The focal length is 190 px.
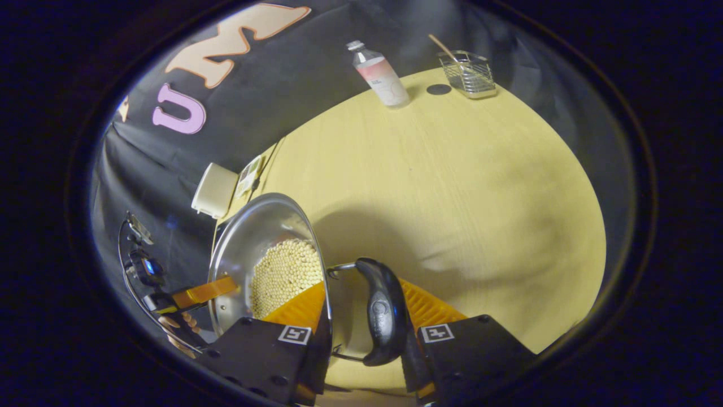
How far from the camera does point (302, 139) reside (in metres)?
0.471

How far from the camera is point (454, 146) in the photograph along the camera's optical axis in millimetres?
219

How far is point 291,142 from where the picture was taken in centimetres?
50.4

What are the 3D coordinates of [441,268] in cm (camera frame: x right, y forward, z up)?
(8.8, 17.6, -7.6)

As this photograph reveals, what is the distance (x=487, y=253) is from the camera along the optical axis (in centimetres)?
15.4

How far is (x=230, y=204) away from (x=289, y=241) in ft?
1.963

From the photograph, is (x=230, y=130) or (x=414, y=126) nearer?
(x=414, y=126)

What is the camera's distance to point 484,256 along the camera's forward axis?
155 millimetres

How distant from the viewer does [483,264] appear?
151mm

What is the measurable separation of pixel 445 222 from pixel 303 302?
0.172 meters

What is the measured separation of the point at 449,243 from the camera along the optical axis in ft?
0.596

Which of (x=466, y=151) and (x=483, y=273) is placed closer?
(x=483, y=273)

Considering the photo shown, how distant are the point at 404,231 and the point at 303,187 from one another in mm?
244

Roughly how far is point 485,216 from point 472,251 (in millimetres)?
48

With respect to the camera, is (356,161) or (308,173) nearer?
(356,161)

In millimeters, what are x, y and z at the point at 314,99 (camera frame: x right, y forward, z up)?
(-136, 429, 359)

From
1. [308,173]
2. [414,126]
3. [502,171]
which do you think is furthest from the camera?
[308,173]

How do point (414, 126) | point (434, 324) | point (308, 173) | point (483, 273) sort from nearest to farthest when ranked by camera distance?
point (434, 324)
point (483, 273)
point (414, 126)
point (308, 173)

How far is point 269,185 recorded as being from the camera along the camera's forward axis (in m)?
0.470

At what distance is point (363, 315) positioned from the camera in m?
0.190

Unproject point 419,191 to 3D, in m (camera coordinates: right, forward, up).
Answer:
(0.076, 0.225, 0.024)

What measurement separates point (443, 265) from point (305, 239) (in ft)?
0.559

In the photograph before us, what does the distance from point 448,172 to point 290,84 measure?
0.472 meters
